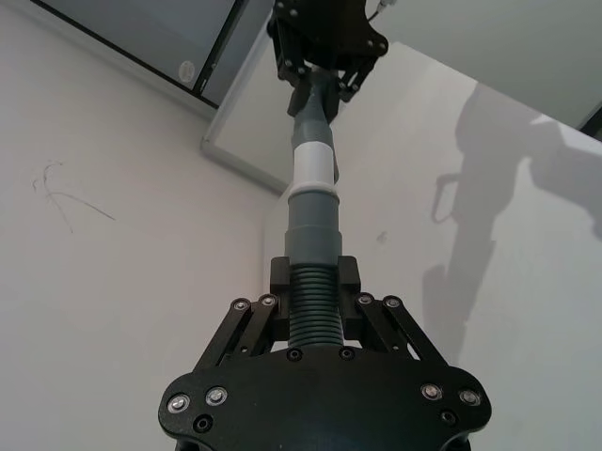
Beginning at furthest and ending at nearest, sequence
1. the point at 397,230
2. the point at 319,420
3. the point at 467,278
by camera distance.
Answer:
the point at 397,230
the point at 467,278
the point at 319,420

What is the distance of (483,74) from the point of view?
3.712ft

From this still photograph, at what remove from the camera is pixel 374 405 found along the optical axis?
9.8 centimetres

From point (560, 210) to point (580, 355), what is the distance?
0.12 metres

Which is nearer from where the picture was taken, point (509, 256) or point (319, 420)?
point (319, 420)

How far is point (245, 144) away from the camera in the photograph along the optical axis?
4.967ft

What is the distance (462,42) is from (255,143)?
2.657ft

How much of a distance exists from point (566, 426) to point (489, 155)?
268 millimetres

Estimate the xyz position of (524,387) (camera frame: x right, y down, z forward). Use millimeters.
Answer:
(148, 106, 241)

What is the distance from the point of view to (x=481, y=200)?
37.5 cm

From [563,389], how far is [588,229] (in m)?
0.12

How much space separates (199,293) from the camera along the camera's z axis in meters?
0.76

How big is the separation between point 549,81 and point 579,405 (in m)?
1.21

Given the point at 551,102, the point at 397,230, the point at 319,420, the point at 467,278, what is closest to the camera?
the point at 319,420

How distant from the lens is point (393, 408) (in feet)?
0.32

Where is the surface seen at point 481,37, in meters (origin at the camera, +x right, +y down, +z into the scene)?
(0.530, -0.557, 1.072)

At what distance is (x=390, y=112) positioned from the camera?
0.70m

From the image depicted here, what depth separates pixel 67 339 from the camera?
0.54 metres

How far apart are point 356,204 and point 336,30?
0.39m

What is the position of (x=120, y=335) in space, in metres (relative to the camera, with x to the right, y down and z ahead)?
(-0.284, 0.172, 0.582)

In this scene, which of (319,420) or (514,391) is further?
(514,391)

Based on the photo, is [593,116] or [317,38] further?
[593,116]

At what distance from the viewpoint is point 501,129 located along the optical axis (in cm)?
39.3
